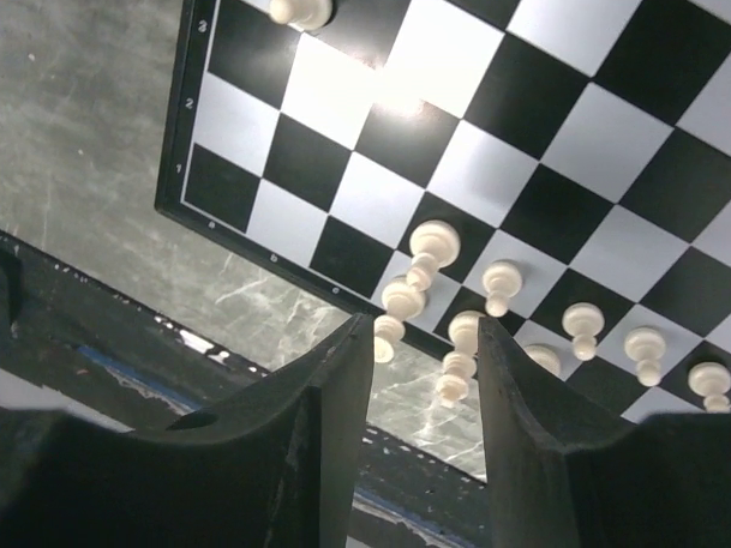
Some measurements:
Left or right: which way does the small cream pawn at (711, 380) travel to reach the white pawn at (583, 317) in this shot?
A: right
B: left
B
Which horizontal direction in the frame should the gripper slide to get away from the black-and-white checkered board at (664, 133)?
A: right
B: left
B
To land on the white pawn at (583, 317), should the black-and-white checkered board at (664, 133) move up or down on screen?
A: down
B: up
A
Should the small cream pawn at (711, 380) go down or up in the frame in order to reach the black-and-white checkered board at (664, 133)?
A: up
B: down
A
